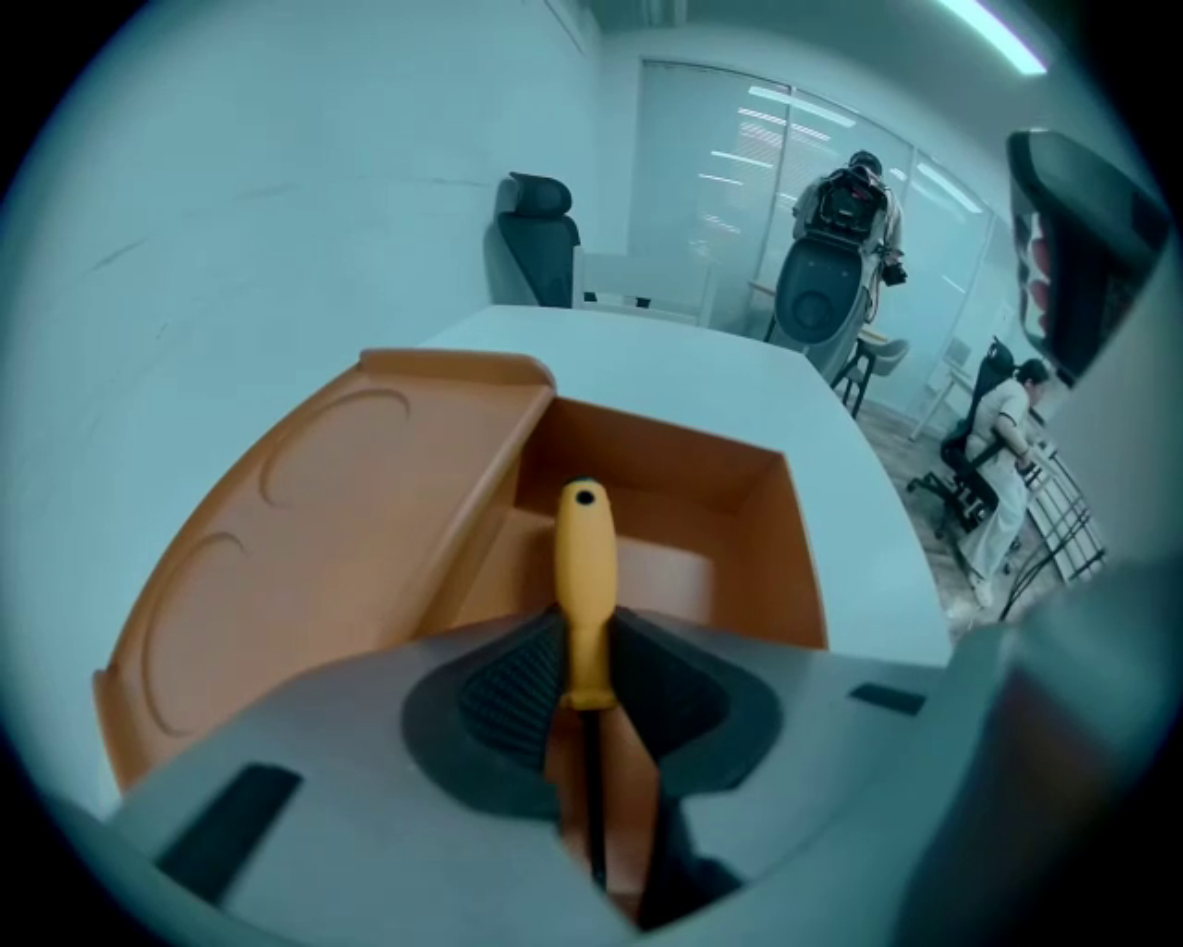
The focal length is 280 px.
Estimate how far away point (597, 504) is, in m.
0.119
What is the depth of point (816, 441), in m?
0.232
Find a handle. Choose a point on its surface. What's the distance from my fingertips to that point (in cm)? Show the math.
Where the fingertips would meet: at (608, 600), depth ≈ 11.0 cm
Handle: at (585, 533), depth ≈ 11.2 cm
Ahead = object depth - fingertip depth = 11.2 - 11.0 = 0.2 cm
Right of the fingertips ≈ -1.0 cm
Down from the fingertips ≈ -2.8 cm
Total distance = √(ahead² + right² + down²) = √(0.2² + (-1.0)² + (-2.8)²) = 3.0 cm
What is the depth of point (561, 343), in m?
0.354
